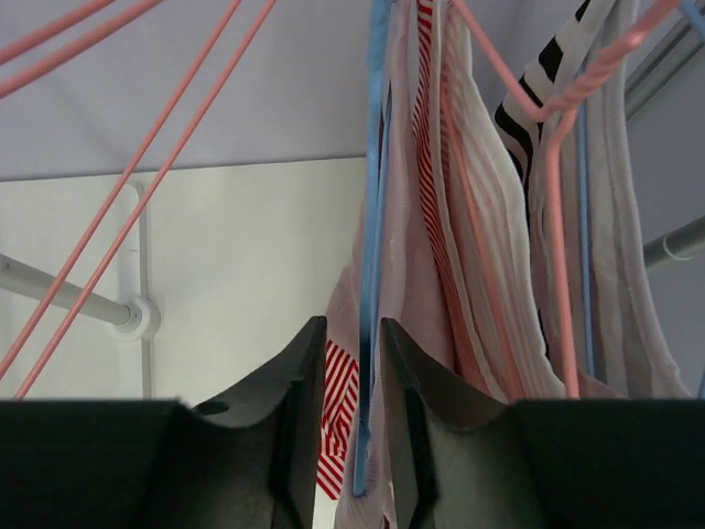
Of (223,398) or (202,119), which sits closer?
(223,398)

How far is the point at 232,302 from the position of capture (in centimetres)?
55.3

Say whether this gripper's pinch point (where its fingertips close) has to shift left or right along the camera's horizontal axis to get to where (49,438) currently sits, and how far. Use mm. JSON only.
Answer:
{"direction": "left", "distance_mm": 21}

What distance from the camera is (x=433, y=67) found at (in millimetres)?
241

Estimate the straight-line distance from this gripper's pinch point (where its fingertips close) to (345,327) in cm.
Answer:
39.1

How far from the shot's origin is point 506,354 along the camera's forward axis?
21.6 cm

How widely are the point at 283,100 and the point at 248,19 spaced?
11.4 centimetres

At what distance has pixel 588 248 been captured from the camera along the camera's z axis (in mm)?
257

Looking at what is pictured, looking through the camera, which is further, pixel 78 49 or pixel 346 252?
pixel 346 252

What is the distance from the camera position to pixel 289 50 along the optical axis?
0.412m

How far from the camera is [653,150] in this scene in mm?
496

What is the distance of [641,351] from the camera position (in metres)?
0.221

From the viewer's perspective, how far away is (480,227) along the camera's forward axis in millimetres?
241

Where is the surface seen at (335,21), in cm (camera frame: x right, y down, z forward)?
(-1.9, -22.2, 38.4)

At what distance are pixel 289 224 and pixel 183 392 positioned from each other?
0.821 ft

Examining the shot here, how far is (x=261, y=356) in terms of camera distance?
53.5 centimetres

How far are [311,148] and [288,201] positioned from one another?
7.8 cm

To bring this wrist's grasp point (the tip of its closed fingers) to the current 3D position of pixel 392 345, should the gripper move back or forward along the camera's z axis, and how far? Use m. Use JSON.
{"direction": "back", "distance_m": 0.034}

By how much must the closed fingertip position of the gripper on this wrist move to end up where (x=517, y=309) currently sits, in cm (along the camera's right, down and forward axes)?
(8.0, 0.0, 6.2)

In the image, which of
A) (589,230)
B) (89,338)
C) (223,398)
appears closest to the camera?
(223,398)

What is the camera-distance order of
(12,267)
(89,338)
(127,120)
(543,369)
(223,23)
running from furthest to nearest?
(89,338) → (127,120) → (223,23) → (12,267) → (543,369)

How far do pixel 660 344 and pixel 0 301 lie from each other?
69.4 cm

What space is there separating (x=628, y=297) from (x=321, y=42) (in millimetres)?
341

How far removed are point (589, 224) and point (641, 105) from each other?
0.355m

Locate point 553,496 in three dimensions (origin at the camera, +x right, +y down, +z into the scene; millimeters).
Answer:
(14, 16, 30)

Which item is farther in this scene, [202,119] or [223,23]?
[202,119]

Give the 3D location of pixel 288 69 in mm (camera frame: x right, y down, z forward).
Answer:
(-70, -203, 438)
